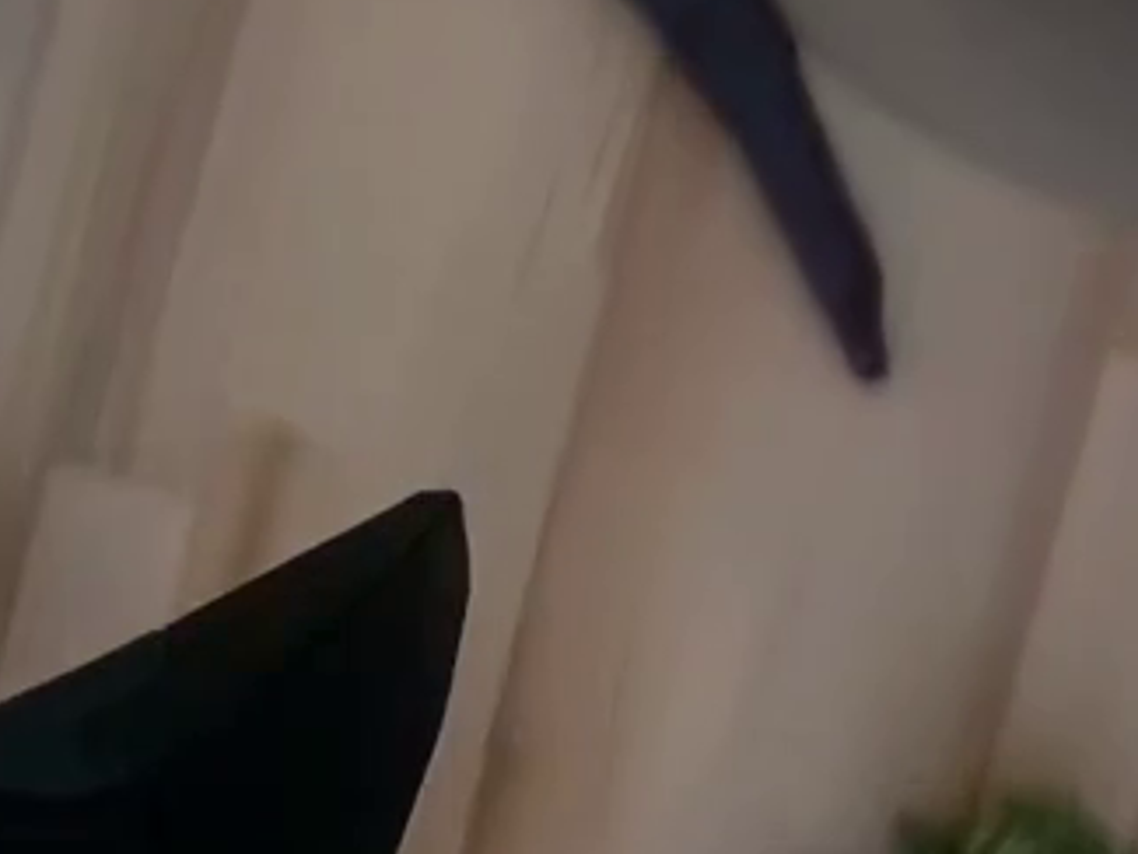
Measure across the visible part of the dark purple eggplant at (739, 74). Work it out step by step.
True span ≈ 2.6 cm
Opposite edges: (703, 97), (792, 43)
Span in the image = √((792 − 703)² + (97 − 43)²) = 104 px
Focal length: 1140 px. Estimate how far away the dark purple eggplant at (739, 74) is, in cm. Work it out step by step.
Distance = focal length × true span / span in the image = 1140 × 2.6 / 104 = 28.5 cm
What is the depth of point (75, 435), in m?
0.31
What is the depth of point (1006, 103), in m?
0.31
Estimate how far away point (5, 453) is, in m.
0.31
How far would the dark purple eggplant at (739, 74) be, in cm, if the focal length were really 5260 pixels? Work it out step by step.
Distance = focal length × true span / span in the image = 5260 × 2.6 / 104 = 131.5 cm
